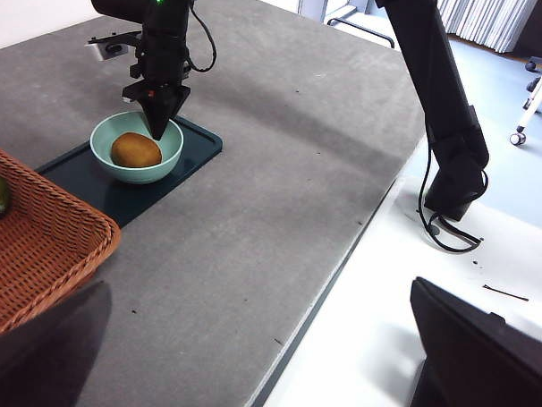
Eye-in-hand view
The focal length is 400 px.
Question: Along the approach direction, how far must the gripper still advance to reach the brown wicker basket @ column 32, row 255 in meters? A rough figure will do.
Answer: 0.31

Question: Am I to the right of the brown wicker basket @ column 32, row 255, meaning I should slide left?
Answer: yep

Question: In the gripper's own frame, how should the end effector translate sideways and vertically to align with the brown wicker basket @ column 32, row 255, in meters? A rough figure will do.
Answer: 0.26 left, 0.16 down

